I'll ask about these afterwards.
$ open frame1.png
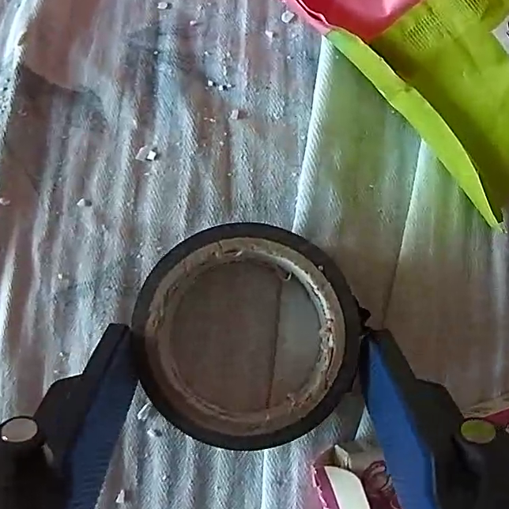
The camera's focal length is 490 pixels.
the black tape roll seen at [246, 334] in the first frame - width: 2.2 inches
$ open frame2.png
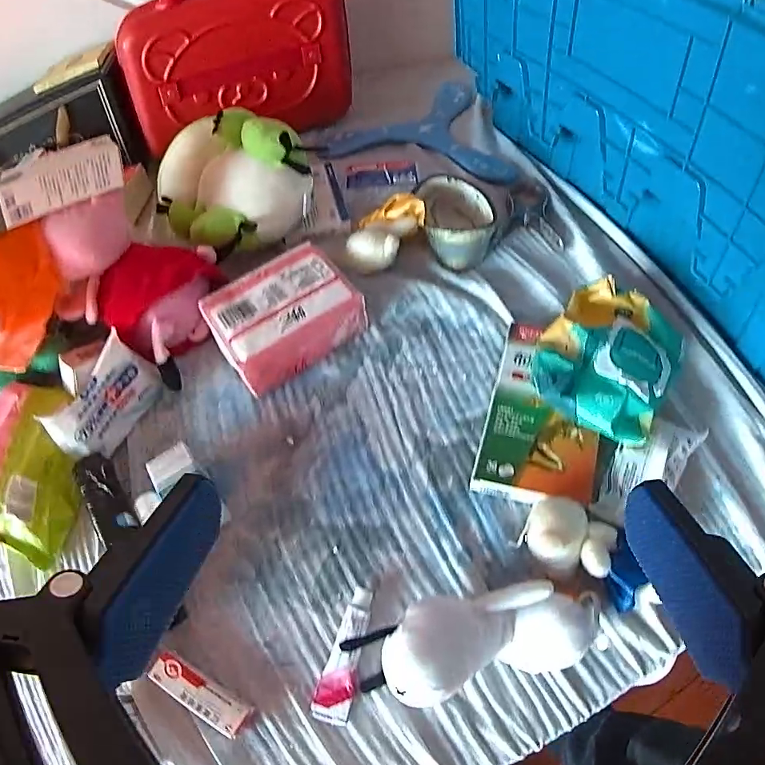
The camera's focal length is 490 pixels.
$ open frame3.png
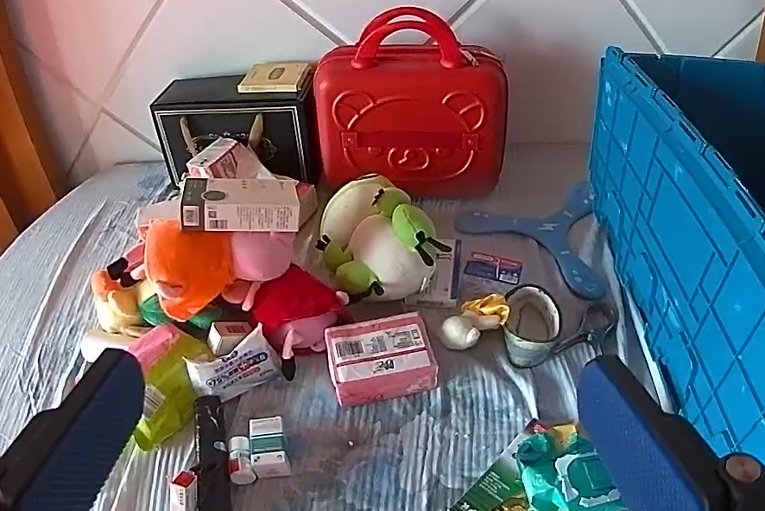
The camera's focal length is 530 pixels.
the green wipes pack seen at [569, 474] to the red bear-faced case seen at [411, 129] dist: 21.1 inches
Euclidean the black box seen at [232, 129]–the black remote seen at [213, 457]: 21.2 inches
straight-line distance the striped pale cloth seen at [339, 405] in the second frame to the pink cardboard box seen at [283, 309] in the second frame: 3.5 inches
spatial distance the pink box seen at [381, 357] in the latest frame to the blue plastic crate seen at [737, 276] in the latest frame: 15.2 inches
